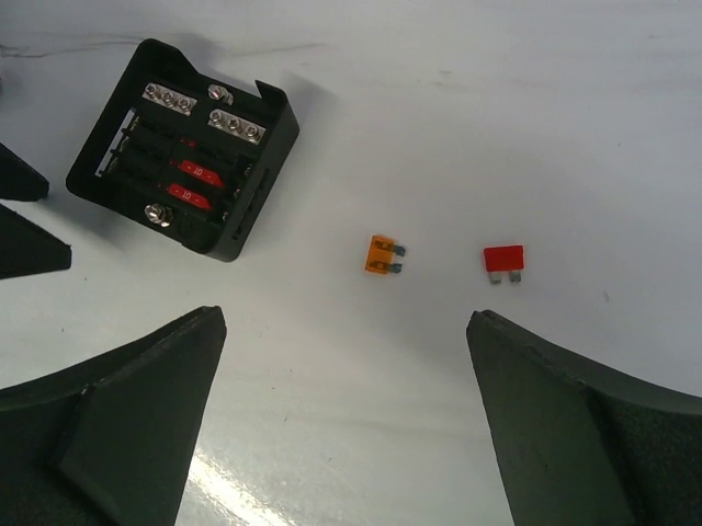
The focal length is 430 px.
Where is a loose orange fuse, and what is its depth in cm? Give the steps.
Position in the image: (383, 255)
Endpoints: (381, 275), (389, 238)
Apparent size = √((389 - 381)² + (275 - 238)²) = 38 px
Physical size ≈ 1.9 cm
Distance = focal length · physical size / apparent size = 430 · 1.9 / 38 = 21.5 cm
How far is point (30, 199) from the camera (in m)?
0.238
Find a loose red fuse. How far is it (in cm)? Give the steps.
Position in the image: (504, 260)
Endpoints: (485, 266), (523, 263)
Apparent size = √((523 - 485)² + (266 - 263)²) = 38 px
Physical size ≈ 1.9 cm
Distance = focal length · physical size / apparent size = 430 · 1.9 / 38 = 21.5 cm
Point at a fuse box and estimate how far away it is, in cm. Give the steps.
Position in the image: (181, 148)
Endpoints: (104, 107), (271, 186)
Apparent size = √((271 - 104)² + (186 - 107)²) = 185 px
Physical size ≈ 9.2 cm
Distance = focal length · physical size / apparent size = 430 · 9.2 / 185 = 21.4 cm
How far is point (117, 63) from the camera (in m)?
0.253
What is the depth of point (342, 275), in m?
0.226
